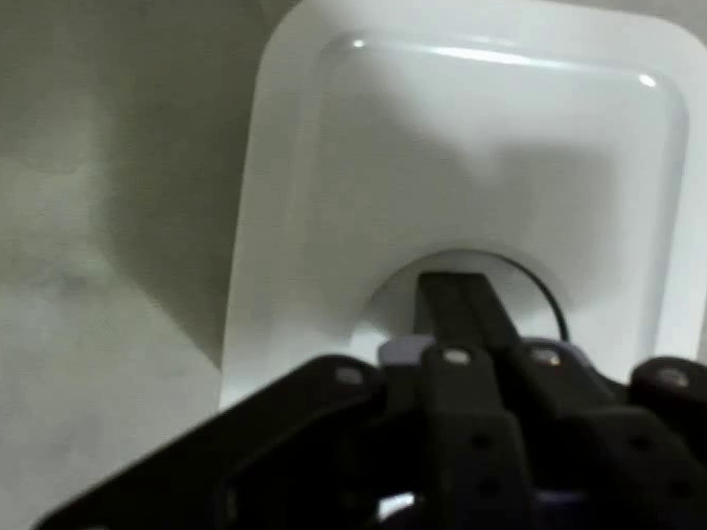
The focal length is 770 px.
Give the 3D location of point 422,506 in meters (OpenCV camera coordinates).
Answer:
(0.008, 0.030, 0.097)

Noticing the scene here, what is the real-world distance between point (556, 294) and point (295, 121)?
0.225 feet

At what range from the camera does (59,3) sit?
0.302 meters

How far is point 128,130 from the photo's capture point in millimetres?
314

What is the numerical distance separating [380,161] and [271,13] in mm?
177

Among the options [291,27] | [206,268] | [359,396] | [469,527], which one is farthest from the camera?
[206,268]

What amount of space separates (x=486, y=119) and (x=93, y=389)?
9.41 inches

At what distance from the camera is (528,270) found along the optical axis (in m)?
0.168

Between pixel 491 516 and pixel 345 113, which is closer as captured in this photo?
pixel 491 516

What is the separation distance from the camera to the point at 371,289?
0.166 meters

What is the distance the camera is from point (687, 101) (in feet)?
0.539

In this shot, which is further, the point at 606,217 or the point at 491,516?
the point at 606,217

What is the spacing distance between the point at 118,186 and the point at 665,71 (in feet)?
0.743

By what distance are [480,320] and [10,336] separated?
24.8cm

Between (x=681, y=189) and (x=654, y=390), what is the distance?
0.063 meters

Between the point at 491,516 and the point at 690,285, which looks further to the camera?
the point at 690,285

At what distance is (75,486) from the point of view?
0.340 m

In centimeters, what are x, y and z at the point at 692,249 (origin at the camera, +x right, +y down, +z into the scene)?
(7.4, -0.4, 17.1)

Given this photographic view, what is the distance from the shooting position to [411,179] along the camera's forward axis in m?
0.160

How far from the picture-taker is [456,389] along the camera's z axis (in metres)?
0.116

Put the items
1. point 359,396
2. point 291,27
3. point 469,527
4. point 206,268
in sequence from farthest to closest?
point 206,268, point 291,27, point 359,396, point 469,527

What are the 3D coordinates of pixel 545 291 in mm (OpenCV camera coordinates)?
(42, 6, 171)

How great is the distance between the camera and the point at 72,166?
31.5cm
